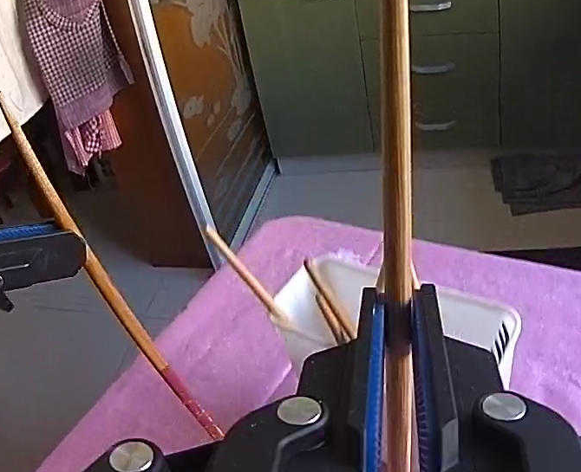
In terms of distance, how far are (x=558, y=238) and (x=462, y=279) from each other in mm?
1189

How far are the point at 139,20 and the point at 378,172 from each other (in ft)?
3.640

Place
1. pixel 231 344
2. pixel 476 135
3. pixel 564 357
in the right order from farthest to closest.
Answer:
pixel 476 135 → pixel 231 344 → pixel 564 357

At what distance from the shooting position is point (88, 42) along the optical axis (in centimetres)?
124.1

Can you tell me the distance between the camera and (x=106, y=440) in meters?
0.457

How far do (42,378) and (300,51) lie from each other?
1.376m

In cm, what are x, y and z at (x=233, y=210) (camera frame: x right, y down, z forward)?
(-19.0, -8.4, 177.9)

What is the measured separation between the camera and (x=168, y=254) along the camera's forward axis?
176.0cm

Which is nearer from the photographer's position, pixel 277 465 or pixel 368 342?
pixel 277 465

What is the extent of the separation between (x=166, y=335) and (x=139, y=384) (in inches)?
2.59

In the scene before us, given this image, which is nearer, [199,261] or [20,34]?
[20,34]

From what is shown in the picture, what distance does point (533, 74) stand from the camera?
5.273 ft

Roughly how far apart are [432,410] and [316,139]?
1.948m

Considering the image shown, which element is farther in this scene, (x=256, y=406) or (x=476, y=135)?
(x=476, y=135)

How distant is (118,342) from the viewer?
1580mm

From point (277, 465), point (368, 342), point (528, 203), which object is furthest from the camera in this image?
point (528, 203)

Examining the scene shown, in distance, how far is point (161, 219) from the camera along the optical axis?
1.653 m

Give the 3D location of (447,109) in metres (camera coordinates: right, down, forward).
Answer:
(0.544, -0.443, 1.780)

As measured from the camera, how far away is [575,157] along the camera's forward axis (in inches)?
68.57

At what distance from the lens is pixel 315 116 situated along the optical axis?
6.312ft

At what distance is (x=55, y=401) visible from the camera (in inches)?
56.37

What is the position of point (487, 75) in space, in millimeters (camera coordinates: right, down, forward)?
(657, -539, 1654)

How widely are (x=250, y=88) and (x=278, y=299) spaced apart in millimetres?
1699
